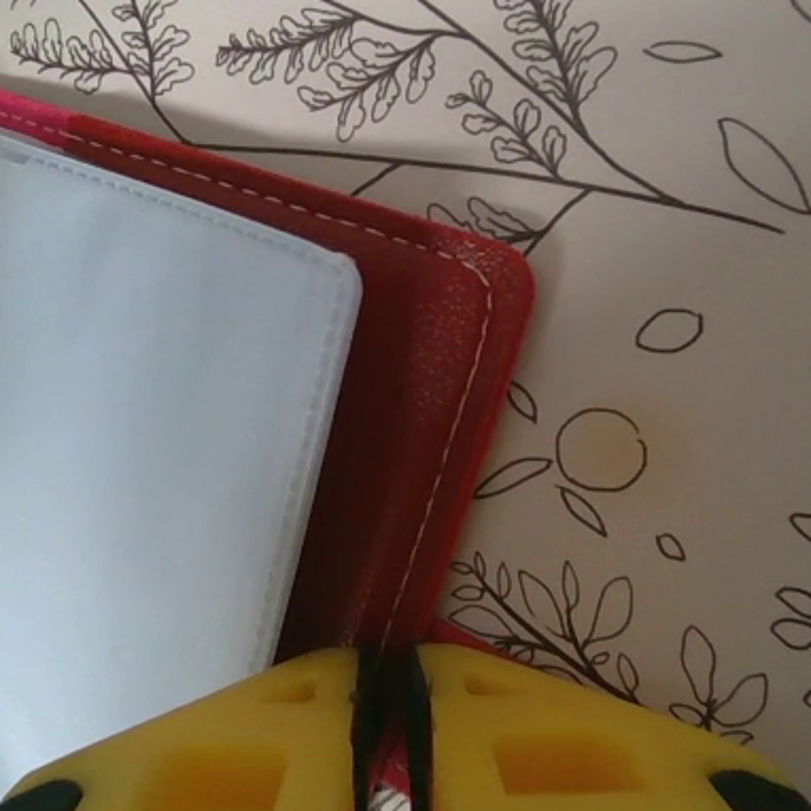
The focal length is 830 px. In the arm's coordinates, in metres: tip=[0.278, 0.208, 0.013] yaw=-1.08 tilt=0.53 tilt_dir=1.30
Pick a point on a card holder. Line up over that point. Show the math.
Card holder: pixel (429, 389)
Spot straight below the gripper: (392, 682)
Offset right in the image: about 0.005 m
Offset up in the image: about 0.033 m
Image right, in the arm's axes = (cos(yaw), sin(yaw)) = (cos(-1.08), sin(-1.08)) = (0.471, -0.882)
Image up, in the arm's axes = (-sin(yaw), cos(yaw)) = (0.882, 0.471)
Move = offset right * image right + offset up * image up = 0.005 * (0.471, -0.882) + 0.033 * (0.882, 0.471) = (0.031, 0.011) m
Target = tip + move = (0.278, 0.208) + (0.031, 0.011) = (0.309, 0.219) m
Distance to move = sqrt(0.031^2 + 0.011^2) = 0.033 m
Lined up before the move (within 0.02 m)? 0.033 >= 0.02, so no
